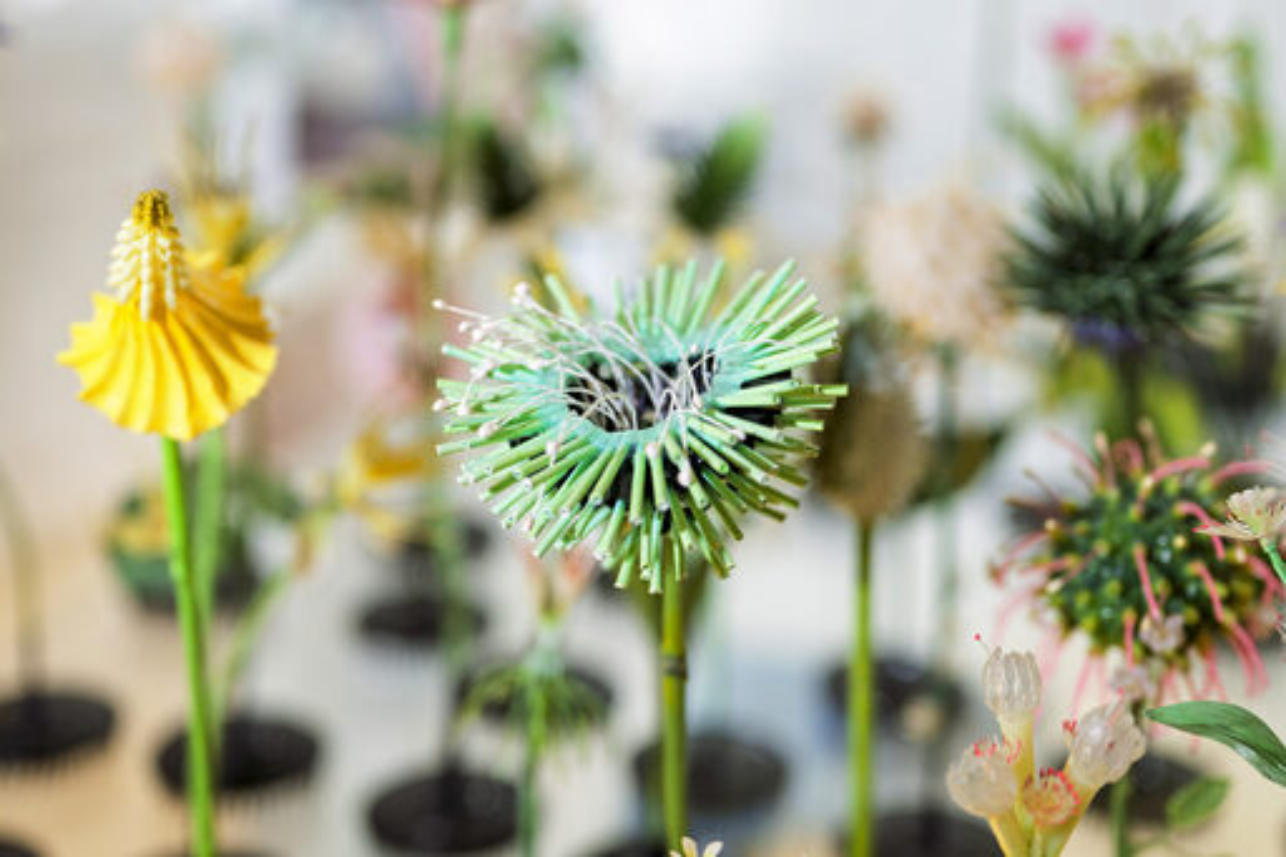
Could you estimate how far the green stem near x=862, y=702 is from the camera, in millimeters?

Looks like 491 millimeters.

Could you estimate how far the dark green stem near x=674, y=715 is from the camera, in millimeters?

Looks like 414 millimeters.

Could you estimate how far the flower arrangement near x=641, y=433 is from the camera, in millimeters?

Looks like 380 millimeters.

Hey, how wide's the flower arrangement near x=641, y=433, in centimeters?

My estimate is 6.4 centimeters.

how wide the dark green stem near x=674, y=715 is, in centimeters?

That'd be about 0.4 centimeters.

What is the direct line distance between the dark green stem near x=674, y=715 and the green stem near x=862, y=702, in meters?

Roughly 0.089 meters in a straight line.

